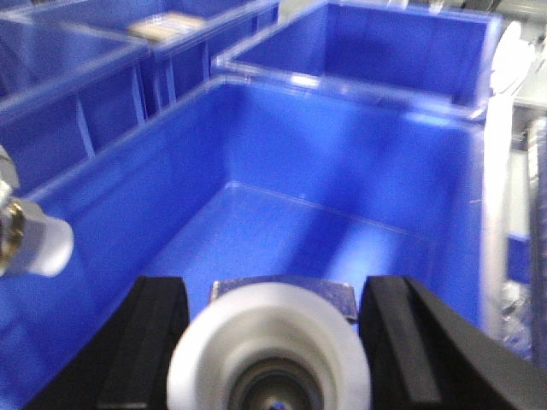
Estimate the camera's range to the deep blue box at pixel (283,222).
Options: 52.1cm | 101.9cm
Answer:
52.1cm
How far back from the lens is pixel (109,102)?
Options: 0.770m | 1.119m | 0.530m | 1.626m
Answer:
0.530m
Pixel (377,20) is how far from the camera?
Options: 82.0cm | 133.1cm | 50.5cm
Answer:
82.0cm
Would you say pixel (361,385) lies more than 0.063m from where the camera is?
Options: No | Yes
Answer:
Yes
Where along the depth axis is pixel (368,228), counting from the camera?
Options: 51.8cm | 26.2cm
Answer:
51.8cm
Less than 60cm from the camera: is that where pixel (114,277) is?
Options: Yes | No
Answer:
Yes
